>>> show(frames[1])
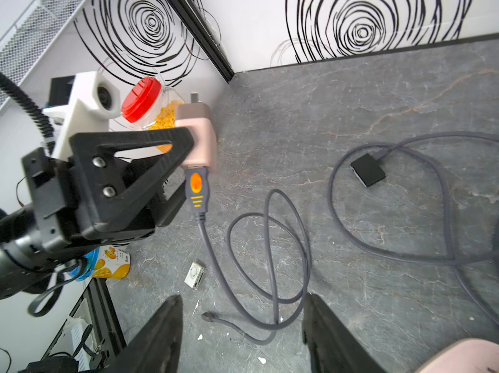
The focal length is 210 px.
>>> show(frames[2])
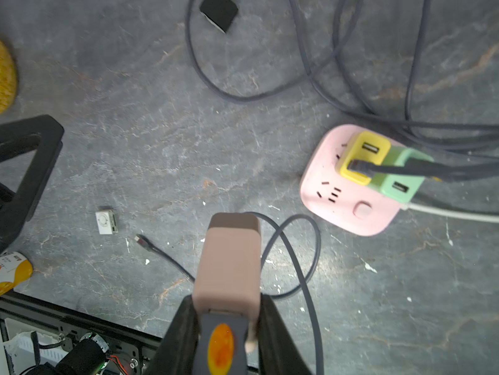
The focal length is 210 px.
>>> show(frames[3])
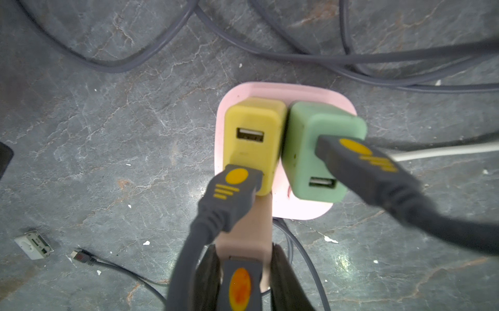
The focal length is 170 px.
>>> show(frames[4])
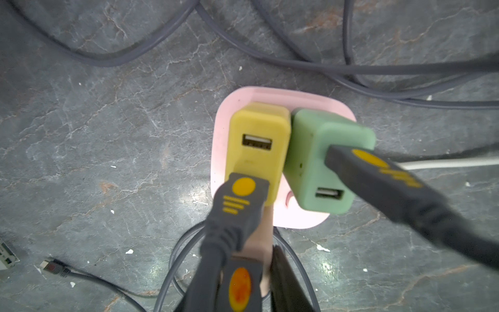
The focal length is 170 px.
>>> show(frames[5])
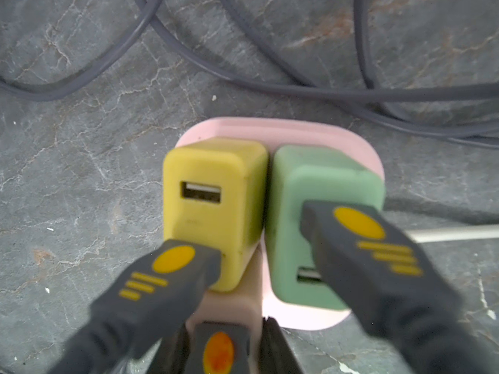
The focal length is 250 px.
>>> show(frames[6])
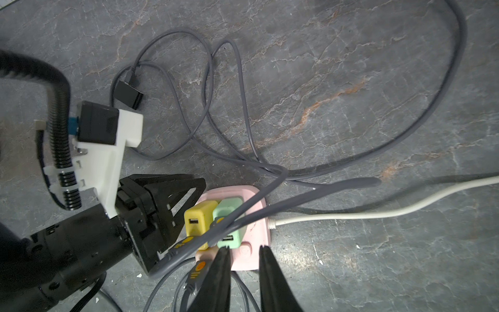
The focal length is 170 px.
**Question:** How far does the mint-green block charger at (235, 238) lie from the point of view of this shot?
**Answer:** 17.8 cm

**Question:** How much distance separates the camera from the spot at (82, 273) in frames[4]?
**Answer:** 23.0 cm

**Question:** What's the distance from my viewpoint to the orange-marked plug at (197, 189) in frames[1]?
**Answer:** 16.0 cm

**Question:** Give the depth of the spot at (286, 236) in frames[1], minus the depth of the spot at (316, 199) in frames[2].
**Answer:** 9.2 cm

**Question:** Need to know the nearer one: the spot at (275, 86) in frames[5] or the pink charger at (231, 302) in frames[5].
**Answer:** The pink charger at (231, 302) in frames[5]

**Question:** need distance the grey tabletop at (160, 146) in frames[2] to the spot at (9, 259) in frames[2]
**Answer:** 40.6 cm

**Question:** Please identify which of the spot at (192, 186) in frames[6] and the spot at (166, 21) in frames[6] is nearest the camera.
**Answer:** The spot at (192, 186) in frames[6]

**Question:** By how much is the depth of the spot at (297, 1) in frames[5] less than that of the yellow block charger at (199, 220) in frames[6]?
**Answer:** 6.0 cm

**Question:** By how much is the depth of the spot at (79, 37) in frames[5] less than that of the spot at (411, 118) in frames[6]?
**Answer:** 6.3 cm

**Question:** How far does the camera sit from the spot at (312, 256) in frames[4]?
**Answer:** 18.9 cm

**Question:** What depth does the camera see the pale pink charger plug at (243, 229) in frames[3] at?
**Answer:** 8.0 cm

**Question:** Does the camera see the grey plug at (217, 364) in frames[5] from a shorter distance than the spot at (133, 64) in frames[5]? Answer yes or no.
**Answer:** Yes

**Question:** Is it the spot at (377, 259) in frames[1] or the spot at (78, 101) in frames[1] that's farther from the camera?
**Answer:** The spot at (377, 259) in frames[1]

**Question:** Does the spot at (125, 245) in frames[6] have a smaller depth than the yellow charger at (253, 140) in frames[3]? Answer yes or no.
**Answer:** No

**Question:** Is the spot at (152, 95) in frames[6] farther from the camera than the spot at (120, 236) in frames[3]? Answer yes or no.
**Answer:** Yes

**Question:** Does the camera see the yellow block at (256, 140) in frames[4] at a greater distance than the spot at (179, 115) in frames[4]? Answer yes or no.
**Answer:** No

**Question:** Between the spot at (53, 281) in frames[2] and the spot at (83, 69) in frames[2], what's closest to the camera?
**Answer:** The spot at (83, 69) in frames[2]

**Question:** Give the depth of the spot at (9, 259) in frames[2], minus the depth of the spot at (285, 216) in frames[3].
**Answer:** 22.6 cm

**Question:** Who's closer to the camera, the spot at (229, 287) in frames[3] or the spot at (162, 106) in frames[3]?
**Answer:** The spot at (229, 287) in frames[3]

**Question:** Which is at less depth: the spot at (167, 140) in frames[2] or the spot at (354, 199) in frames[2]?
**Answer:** The spot at (354, 199) in frames[2]

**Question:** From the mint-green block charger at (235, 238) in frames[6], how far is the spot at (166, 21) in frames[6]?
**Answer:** 31.2 cm

